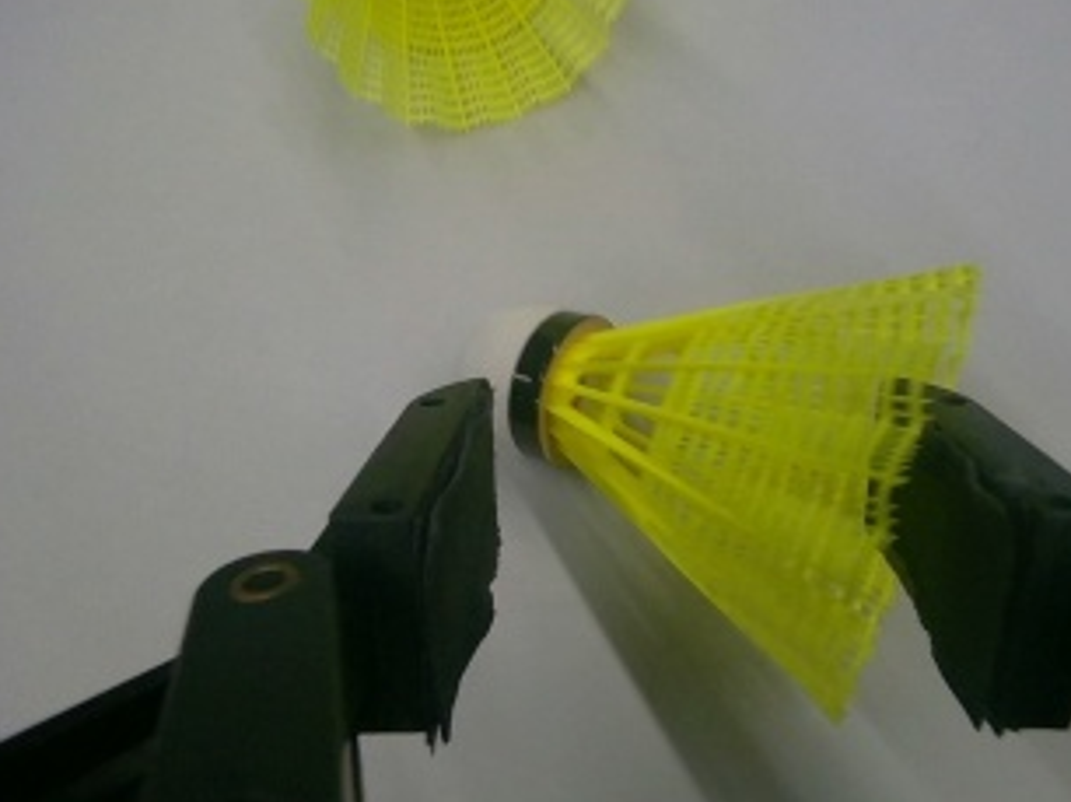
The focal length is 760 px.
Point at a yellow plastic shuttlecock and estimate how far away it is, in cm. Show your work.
Position in the image: (463, 43)
Opposite edges: (320, 47), (603, 47)
Size in the image = 603 - 320 = 283 px
True size ~ 6.2 cm
Distance = focal length * true size / size in the image = 760 * 6.2 / 283 = 16.7 cm
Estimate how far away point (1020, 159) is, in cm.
16.4
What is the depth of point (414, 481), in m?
0.075
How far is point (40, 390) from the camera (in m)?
0.156
